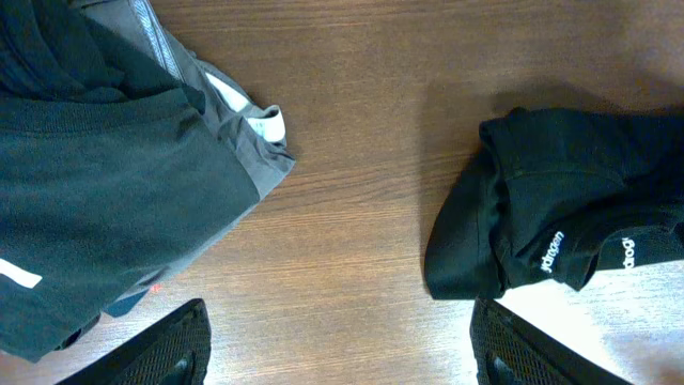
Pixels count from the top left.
Question: is the gripper right of the black fabric seen at (563,208)
Answer: Nope.

Question: From the fingertips, how far forward (along the gripper axis) is the black fabric seen at (563,208)? Measure in centimetres. Round it.
Answer: That'd be 19 cm.

Question: Distance of the tiny white logo seen at (554,247) from the gripper fingertips? Measure in centimetres. Round it.
Answer: Around 28 cm to the tiny white logo seen at (554,247).

